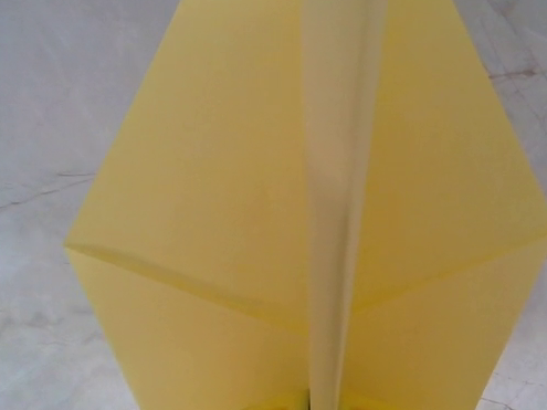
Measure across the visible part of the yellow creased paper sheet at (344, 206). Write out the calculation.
True size ≈ 13.0 cm
Endpoints: (80, 212), (545, 203)
Apparent size = √((545 − 80)² + (212 − 203)²) = 465 px
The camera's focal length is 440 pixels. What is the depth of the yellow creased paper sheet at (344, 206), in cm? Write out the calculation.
Distance = focal length × true size ÷ apparent size = 440 × 13.0 ÷ 465 = 12.3 cm
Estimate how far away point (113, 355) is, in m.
0.137
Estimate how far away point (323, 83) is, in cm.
10.9
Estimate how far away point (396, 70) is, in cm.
10.8
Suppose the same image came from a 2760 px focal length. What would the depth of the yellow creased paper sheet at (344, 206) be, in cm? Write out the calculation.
Distance = focal length × true size ÷ apparent size = 2760 × 13.0 ÷ 465 = 77.2 cm
